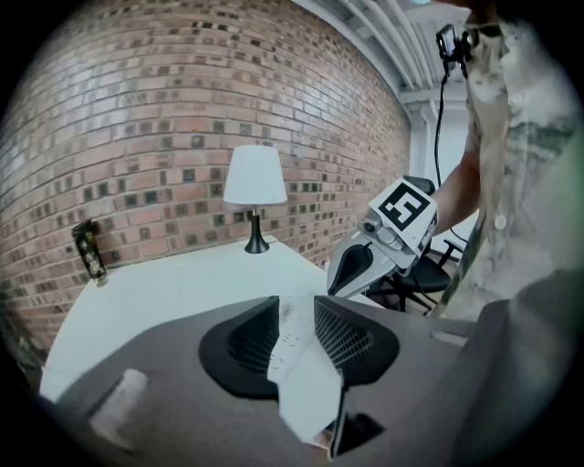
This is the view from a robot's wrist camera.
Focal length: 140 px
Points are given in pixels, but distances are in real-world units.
How much distance lies between pixel (391, 150) and pixel (381, 253), point to point? Round it. Don't use digits.
one hundred seventy-three centimetres

How much farther into the scene does pixel (398, 160) lie than pixel (391, 150)? Round it. Don't use digits.
twenty centimetres

Could you estimate how far pixel (408, 256) is from the camera? Round it. Don't use digits.
fifteen centimetres

depth from camera for pixel (321, 284)
Round it. Don't use digits.
thirty-five centimetres

How far is pixel (211, 198) from me, looking through this camera? Round it. Don't use digits.
forty-six centimetres

Less than 20 centimetres between the lens and pixel (188, 185)? Answer yes or no.
no

How far from the camera would you say pixel (381, 253) is? Round it. Don't use digits.
seventeen centimetres

